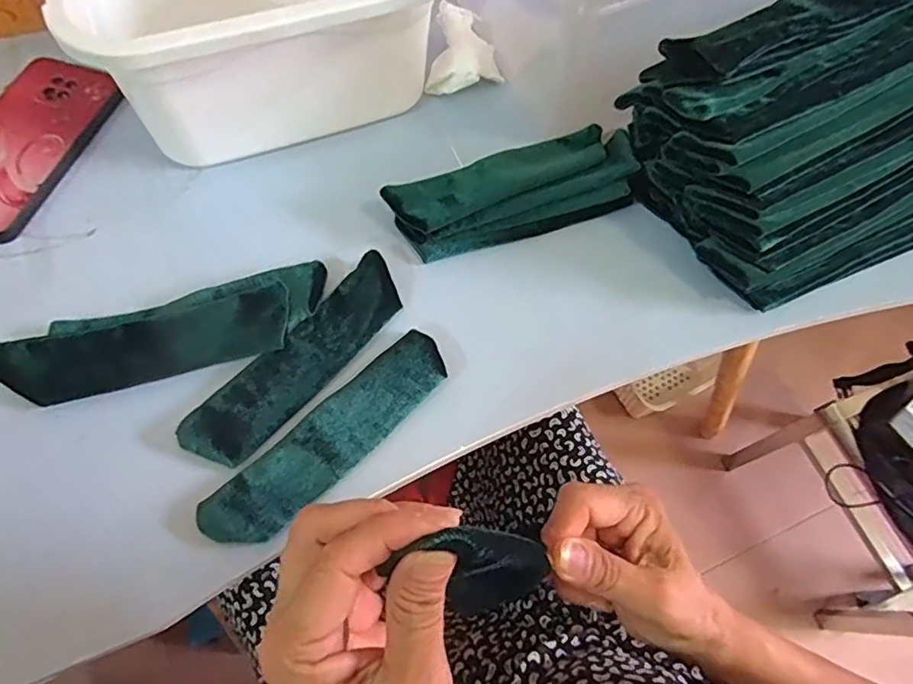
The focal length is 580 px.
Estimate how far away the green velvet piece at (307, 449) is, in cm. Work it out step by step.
Edges: (213, 541), (438, 352)
Physical size ≈ 17.9 cm
Apparent size = √((438 - 213)² + (541 - 352)²) = 294 px
Depth = focal length · physical size / apparent size = 580 · 17.9 / 294 = 35.3 cm
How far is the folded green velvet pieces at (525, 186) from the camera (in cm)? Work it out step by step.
Edges: (397, 228), (635, 158)
Physical size ≈ 18.5 cm
Apparent size = √((635 - 397)² + (228 - 158)²) = 248 px
Depth = focal length · physical size / apparent size = 580 · 18.5 / 248 = 43.3 cm
